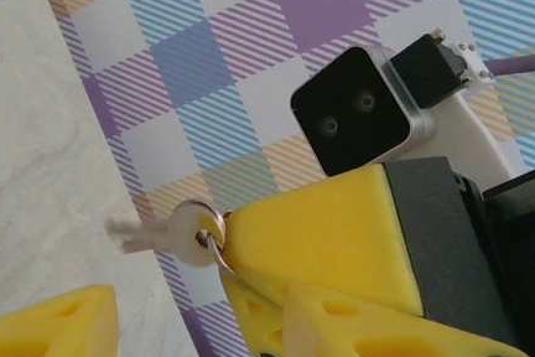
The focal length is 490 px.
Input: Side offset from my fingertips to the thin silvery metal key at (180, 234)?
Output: Left 0.4 cm.
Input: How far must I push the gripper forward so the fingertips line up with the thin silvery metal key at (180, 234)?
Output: About 2.1 cm.
